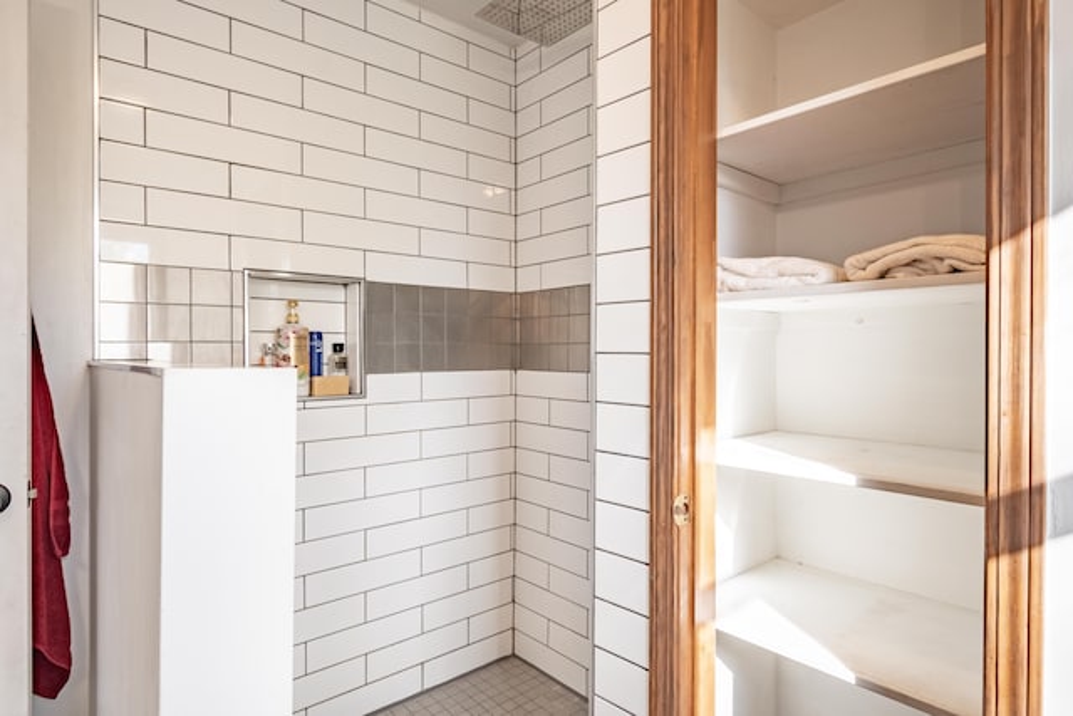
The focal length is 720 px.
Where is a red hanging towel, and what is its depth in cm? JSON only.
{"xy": [47, 539], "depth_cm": 164.7}
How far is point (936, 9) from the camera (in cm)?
146.5
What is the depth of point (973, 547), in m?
1.420
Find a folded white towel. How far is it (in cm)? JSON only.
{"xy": [921, 257], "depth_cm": 122.1}
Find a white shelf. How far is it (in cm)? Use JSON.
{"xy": [864, 121], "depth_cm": 133.7}
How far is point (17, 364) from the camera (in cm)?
143.4
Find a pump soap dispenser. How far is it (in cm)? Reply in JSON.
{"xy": [294, 346], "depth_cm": 212.1}
